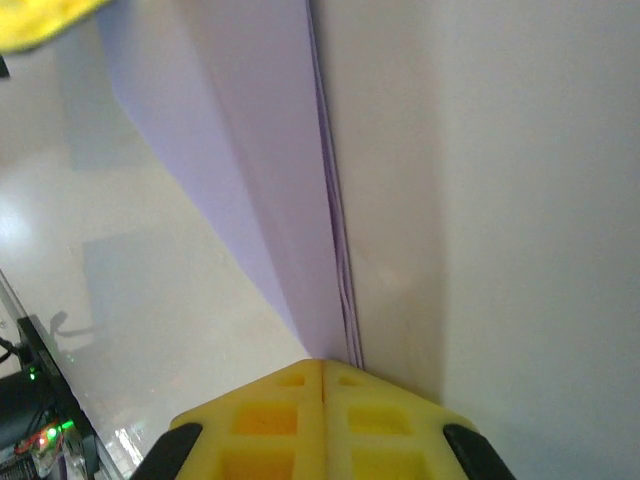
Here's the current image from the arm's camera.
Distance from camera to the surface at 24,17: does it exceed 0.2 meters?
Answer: no
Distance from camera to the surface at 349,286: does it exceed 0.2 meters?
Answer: no
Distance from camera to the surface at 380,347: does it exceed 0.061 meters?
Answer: yes
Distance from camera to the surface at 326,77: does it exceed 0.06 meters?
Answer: yes
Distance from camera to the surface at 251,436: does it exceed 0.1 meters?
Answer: no
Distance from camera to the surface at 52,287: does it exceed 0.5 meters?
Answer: no
